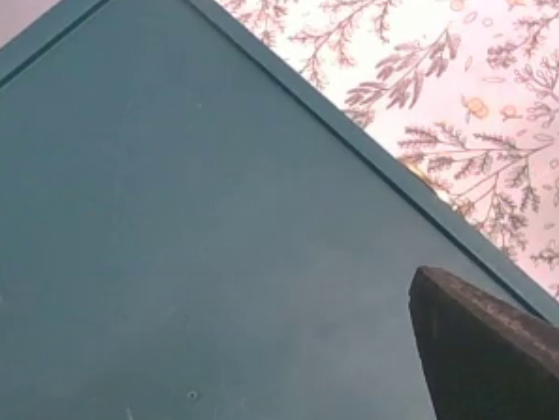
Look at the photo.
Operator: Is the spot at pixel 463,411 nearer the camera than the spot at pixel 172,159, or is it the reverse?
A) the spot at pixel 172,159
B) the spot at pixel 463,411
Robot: B
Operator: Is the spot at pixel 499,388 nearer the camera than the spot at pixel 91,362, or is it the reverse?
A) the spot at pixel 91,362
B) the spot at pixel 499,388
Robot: B
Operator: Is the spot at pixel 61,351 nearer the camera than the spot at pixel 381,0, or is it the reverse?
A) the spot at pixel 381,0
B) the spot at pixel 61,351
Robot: B
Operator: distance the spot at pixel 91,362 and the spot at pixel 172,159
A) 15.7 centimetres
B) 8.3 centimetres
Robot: B
